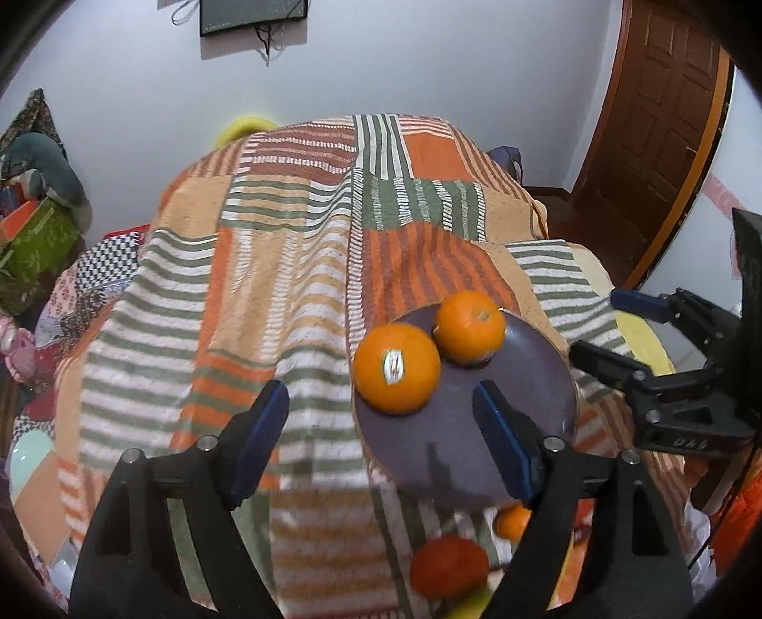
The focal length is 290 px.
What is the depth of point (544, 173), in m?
1.66
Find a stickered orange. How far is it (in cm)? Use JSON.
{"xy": [396, 368], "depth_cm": 19.0}
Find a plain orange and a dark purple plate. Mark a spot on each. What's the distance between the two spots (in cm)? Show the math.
Plain orange: pixel (470, 326), depth ≈ 22.7 cm
Dark purple plate: pixel (452, 428), depth ≈ 21.3 cm
Offset in the image plane ≈ 8.2 cm
Depth offset = 22.7 - 21.3 = 1.4 cm
Distance = √(offset in the image plane² + depth offset²) = √(8.2² + 1.4²) = 8.3 cm
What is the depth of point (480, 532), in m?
0.15
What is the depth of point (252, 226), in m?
0.34
